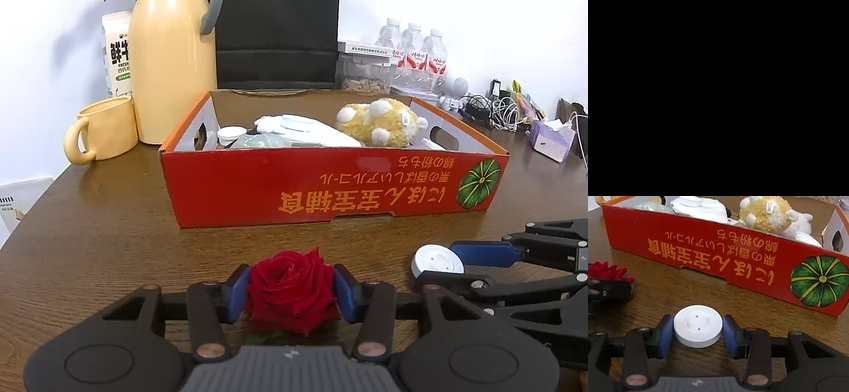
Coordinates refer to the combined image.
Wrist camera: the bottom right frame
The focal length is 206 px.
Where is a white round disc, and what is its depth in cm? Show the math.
Position in the image: (698, 326)
Opposite edges: (698, 304), (698, 348)
Apparent span = 348 - 304 = 44 px
Real span ≈ 3.3 cm
Distance = focal length * real span / apparent span = 206 * 3.3 / 44 = 15.4 cm
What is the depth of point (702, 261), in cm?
22.5
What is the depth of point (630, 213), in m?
0.237
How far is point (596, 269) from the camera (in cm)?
18.3
